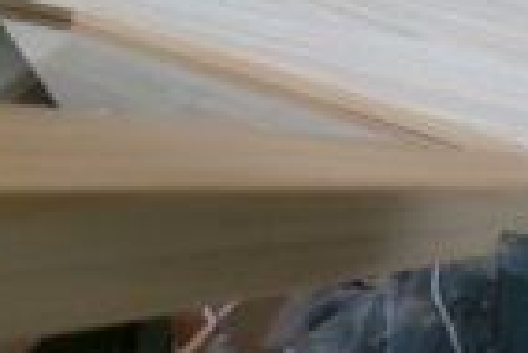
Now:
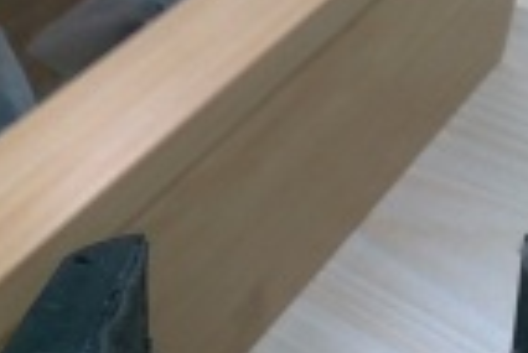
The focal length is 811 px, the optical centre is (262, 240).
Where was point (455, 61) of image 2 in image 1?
out of view
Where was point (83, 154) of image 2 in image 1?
out of view
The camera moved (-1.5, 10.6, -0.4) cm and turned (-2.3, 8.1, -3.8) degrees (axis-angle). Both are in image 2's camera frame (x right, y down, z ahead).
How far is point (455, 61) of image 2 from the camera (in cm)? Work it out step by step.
In image 1: out of view, so can't triangulate
Depth ≈ 24.3 cm
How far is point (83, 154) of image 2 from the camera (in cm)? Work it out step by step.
In image 1: out of view, so can't triangulate
Depth ≈ 13.2 cm
